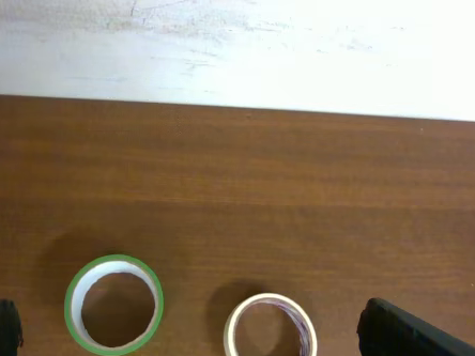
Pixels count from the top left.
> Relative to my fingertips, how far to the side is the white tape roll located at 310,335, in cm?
right: 11.8 centimetres
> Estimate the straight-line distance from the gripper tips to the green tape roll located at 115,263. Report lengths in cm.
25.3 centimetres
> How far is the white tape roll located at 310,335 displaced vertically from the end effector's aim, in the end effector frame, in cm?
down: 20.8 centimetres
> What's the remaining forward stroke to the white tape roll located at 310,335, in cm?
17.9 centimetres
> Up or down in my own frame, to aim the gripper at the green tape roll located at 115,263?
down
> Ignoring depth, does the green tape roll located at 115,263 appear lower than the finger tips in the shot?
no
